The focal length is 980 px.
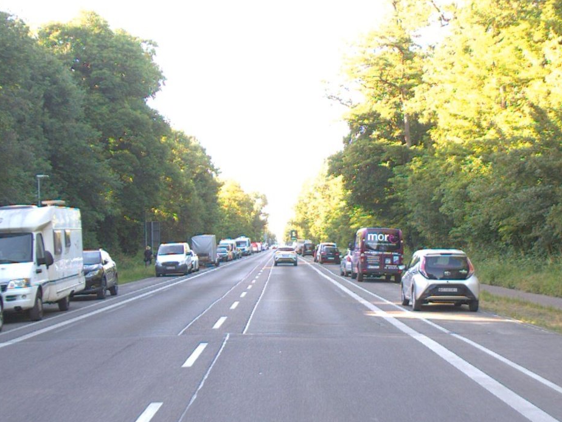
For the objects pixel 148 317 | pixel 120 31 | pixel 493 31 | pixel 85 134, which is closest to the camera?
pixel 148 317

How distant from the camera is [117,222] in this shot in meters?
79.0

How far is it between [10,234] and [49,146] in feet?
113

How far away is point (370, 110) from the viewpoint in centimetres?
7928

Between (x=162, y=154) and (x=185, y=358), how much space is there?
64629 mm

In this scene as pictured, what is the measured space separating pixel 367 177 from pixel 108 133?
20513 millimetres

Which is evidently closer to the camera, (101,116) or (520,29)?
(520,29)

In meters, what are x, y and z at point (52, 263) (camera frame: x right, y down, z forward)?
(-5.41, 1.18, 23.41)

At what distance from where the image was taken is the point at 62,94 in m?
62.3

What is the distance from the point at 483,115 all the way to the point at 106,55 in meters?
36.1

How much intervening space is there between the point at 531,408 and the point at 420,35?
66.2 meters

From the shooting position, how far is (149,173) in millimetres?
75660

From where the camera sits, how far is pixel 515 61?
1924 inches

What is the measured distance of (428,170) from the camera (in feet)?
210

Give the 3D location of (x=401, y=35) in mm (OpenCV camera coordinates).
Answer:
(8949, -12343, 72821)

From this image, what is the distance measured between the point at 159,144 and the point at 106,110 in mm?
4795

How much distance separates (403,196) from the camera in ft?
222

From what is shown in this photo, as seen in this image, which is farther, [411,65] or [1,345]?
[411,65]

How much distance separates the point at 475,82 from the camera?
48.3m

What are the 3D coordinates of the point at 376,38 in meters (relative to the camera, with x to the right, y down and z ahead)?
(7.09, -12.09, 72.66)

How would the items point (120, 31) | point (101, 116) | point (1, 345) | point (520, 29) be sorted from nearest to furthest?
1. point (1, 345)
2. point (520, 29)
3. point (101, 116)
4. point (120, 31)

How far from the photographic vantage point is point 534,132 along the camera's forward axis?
3738cm

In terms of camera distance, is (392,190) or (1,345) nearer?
(1,345)
